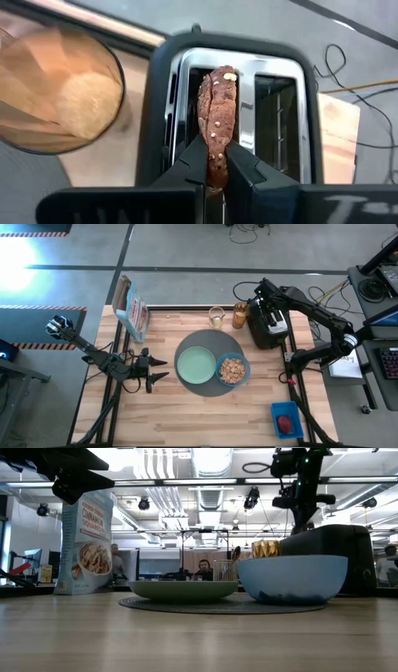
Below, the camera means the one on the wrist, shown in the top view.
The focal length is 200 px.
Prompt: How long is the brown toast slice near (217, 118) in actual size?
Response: I'd say 2.6 inches.

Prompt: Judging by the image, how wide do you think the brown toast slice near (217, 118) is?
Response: 0.6 inches

